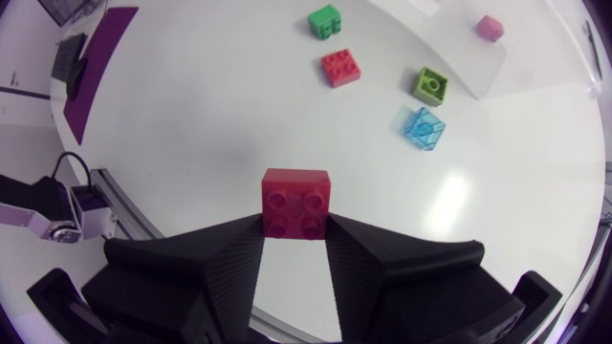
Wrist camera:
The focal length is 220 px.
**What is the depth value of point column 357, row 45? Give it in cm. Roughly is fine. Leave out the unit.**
22

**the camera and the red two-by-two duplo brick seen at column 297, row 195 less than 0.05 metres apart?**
no

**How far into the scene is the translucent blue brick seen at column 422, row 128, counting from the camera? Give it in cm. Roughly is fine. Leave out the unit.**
19

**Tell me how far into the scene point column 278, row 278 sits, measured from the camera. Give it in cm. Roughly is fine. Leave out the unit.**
23

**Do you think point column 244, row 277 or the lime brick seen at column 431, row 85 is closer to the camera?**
point column 244, row 277

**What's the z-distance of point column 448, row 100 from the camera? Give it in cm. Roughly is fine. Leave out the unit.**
20

